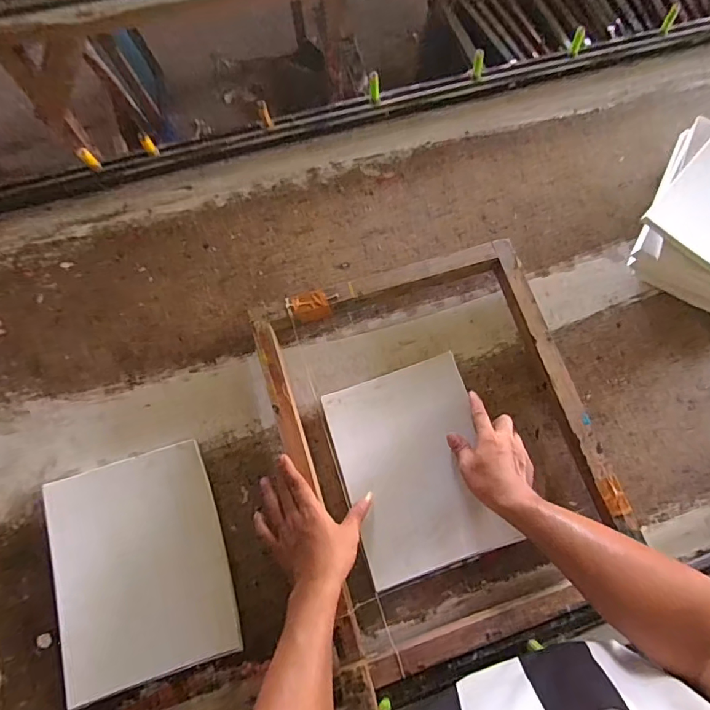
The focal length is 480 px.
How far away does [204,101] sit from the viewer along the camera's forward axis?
1.86 metres

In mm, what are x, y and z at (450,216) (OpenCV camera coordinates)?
(160, -226, 774)

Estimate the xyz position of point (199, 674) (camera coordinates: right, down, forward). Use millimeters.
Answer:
(-184, 385, 588)

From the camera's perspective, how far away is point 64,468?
2.261 ft

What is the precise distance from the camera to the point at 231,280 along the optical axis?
76.9 cm

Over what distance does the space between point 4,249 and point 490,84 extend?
82.3cm

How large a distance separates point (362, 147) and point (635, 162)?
462 mm

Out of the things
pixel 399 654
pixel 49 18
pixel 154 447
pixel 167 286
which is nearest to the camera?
pixel 399 654

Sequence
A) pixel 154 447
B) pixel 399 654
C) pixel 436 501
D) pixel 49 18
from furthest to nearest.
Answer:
pixel 49 18 > pixel 154 447 > pixel 436 501 > pixel 399 654

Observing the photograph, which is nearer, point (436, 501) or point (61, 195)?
point (436, 501)

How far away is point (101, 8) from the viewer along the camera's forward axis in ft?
3.10

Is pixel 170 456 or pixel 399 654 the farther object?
pixel 170 456

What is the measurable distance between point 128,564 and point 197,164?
1.982ft

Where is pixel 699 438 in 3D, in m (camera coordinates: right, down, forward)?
(0.490, 0.119, 0.621)

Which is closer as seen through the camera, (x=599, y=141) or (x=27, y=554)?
(x=27, y=554)

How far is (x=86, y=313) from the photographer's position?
758 millimetres

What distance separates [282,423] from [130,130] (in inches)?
59.19

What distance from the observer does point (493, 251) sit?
697mm

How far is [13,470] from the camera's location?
2.244ft

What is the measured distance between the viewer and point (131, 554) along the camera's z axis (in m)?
0.64

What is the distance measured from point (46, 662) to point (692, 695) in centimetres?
69.1

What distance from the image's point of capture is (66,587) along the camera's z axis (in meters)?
0.62

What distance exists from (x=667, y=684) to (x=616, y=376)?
416 millimetres
